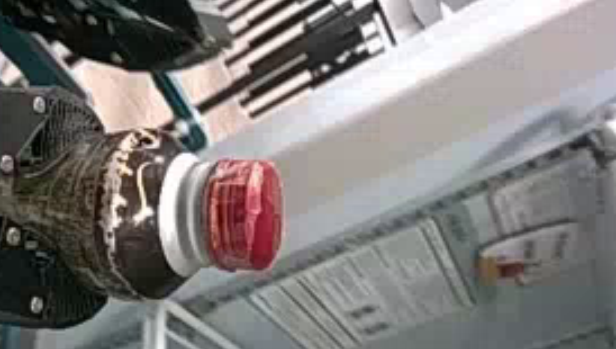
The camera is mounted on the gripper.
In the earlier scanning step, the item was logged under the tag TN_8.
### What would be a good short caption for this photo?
Red-capped bottle at the gripper

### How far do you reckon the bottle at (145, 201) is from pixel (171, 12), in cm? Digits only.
13.1

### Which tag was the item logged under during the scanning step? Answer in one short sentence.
The item was logged under the tag TN_8.

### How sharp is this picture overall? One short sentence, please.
The picture is rather soft and blurry, with little fine detail.

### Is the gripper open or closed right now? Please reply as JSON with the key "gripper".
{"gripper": "closed"}

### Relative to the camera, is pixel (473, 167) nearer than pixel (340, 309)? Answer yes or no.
Yes.

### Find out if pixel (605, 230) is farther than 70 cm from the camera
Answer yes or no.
No.

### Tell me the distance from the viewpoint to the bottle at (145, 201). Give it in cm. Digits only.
13.3

